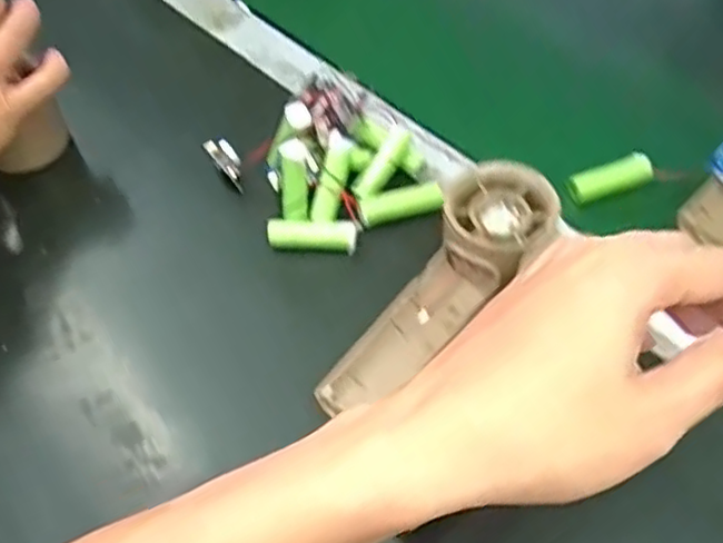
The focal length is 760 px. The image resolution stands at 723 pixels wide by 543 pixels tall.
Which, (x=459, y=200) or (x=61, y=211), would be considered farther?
(x=61, y=211)

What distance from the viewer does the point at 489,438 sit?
0.690ft

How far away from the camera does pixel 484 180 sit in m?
0.392

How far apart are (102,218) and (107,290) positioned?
0.319m

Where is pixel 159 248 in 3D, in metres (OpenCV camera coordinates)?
(-0.210, -0.024, 0.789)

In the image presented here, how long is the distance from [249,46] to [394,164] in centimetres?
19.0

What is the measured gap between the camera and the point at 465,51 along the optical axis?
106.1 cm

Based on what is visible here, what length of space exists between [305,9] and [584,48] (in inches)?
20.25

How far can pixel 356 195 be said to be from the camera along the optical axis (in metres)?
0.443

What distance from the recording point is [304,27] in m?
0.851

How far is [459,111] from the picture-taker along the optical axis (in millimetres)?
1132

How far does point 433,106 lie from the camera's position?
3.617ft

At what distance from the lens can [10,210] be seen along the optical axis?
0.483 meters

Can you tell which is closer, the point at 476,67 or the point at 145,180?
the point at 145,180

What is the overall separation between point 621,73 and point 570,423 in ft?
3.602

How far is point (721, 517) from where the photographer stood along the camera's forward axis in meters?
0.337

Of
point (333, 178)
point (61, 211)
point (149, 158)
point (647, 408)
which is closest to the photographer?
point (647, 408)

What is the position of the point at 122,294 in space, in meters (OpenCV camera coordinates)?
(-0.258, 0.025, 0.820)

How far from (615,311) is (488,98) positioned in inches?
37.82

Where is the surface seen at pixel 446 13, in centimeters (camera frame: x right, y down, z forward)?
(11.3, -34.1, 100.5)

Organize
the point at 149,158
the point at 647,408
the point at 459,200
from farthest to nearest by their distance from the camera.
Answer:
the point at 149,158 > the point at 459,200 > the point at 647,408

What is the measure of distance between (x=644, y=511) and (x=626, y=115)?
0.993 meters
